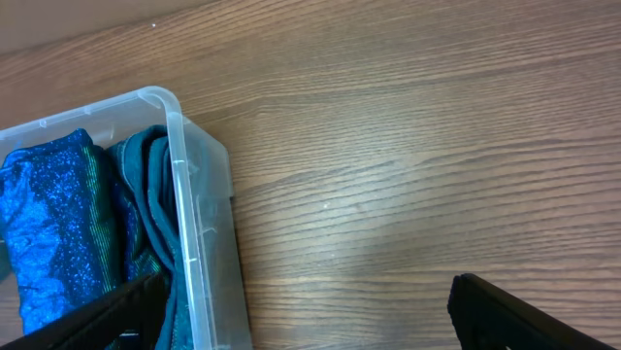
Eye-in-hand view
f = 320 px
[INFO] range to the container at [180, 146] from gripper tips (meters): 0.21
